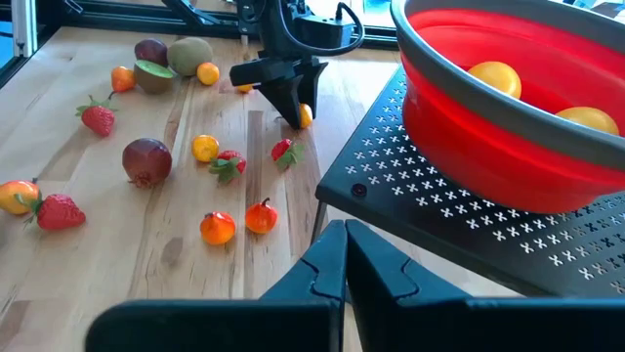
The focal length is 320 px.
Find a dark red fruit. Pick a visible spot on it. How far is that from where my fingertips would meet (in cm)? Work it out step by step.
Where the fingertips would meet: pixel (349, 229), depth: about 10.9 cm
Dark red fruit: pixel (146, 160), depth: about 31.5 cm
Forward = object depth - fingertip depth = 31.5 - 10.9 = 20.6 cm
Right of the fingertips: about -18.3 cm
Down from the fingertips: about -3.3 cm
Total distance = sqrt(forward^2 + right^2 + down^2) = sqrt(20.6^2 + (-18.3)^2 + (-3.3)^2) = 27.8 cm
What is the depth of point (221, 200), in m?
0.34
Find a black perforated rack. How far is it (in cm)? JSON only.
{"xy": [410, 186], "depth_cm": 20.1}
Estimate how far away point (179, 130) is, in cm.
40.4
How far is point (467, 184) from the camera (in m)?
0.19
